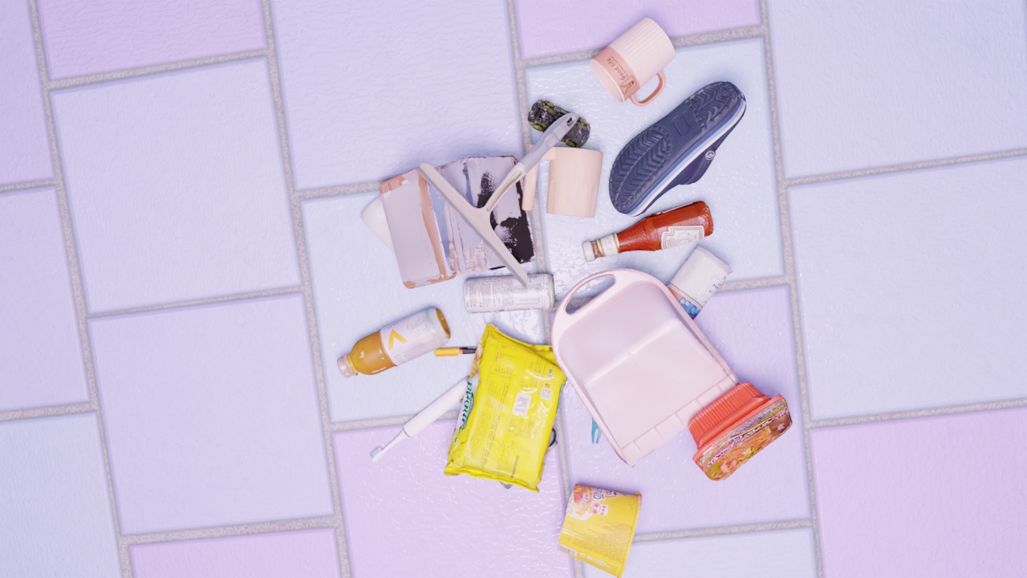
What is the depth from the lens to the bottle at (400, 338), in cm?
121.0
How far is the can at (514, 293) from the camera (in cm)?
119.5
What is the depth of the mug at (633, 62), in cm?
115.0
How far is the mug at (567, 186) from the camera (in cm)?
115.7
